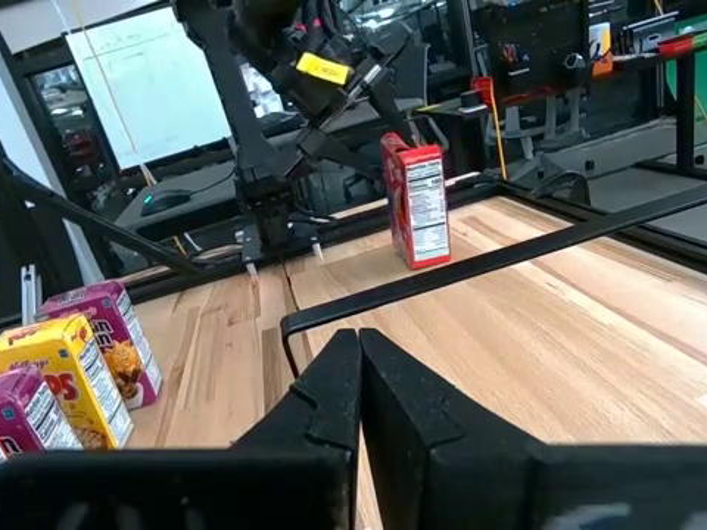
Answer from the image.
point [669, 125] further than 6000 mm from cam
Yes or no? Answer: no
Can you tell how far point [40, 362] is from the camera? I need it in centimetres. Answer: 34.9
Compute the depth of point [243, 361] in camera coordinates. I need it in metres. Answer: 0.494
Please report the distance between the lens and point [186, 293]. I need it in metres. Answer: 0.724
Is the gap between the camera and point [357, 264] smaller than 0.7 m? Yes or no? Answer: yes
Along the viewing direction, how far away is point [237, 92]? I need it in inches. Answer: 26.2
